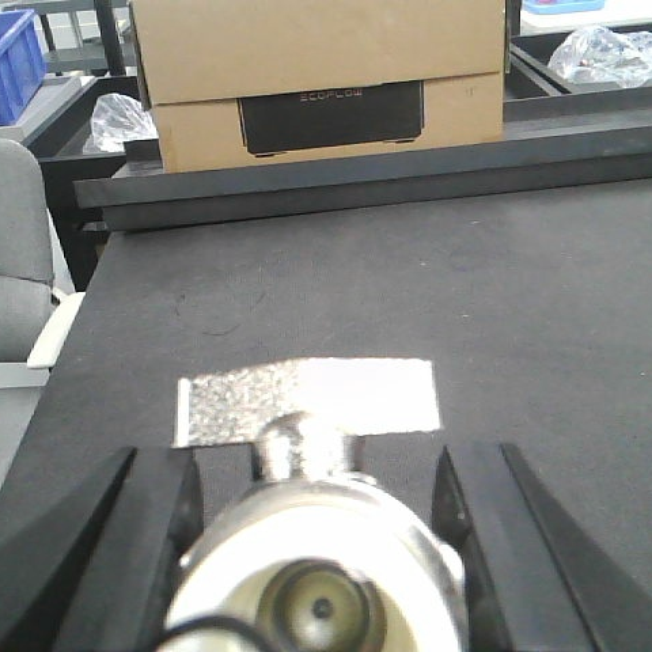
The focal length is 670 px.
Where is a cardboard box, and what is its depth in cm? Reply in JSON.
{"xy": [260, 82], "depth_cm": 84.7}
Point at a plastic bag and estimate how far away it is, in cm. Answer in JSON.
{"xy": [595, 55], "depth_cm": 156.0}
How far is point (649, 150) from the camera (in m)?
0.91
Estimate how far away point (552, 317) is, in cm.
68.2
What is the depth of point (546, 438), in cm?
54.2
